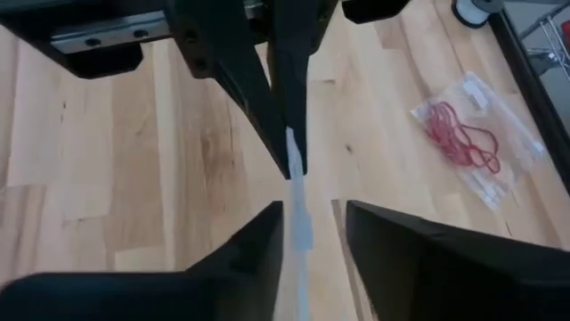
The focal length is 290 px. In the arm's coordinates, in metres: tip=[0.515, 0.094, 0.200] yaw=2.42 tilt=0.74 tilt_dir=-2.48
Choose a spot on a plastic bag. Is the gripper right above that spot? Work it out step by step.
Plastic bag: pixel (485, 143)
Spot straight below the gripper: (263, 249)
Offset right in the image ≈ 0.308 m
Offset up in the image ≈ 0.148 m
Image right, in the arm's axes = (cos(yaw), sin(yaw)) = (cos(2.42), sin(2.42)) = (-0.751, 0.661)
Image up, in the arm's axes = (-sin(yaw), cos(yaw)) = (-0.661, -0.751)
Move = offset right × image right + offset up × image up = 0.308 × (-0.751, 0.661) + 0.148 × (-0.661, -0.751) = (-0.329, 0.092) m
New position = tip + move = (0.515, 0.094) + (-0.329, 0.092) = (0.186, 0.186) m
Length of the move = √((-0.329)² + 0.092²) = 0.342 m
Lined up (within 0.02 m)? 0.342 ≥ 0.02, so no
